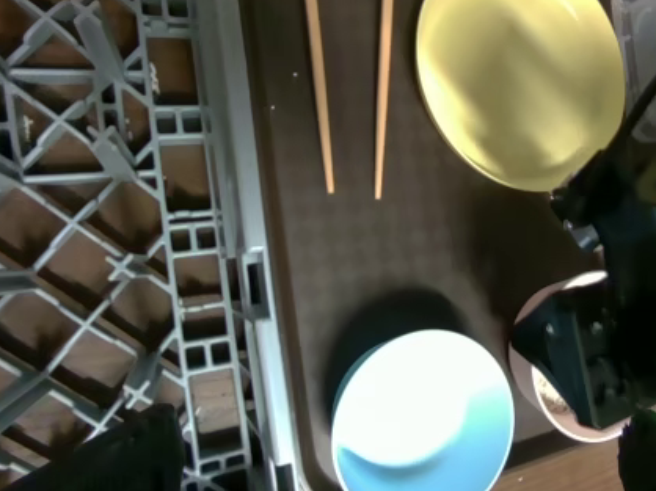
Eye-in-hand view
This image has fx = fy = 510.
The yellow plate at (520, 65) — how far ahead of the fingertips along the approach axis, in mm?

Approximately 346 millimeters.

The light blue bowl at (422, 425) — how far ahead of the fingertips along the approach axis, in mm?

Approximately 192 millimeters.

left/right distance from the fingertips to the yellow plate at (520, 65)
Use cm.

8.9 centimeters right, roughly.

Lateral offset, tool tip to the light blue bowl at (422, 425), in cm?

It comes to 1.3 centimeters right.

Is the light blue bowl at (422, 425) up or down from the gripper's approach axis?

You'd move down.

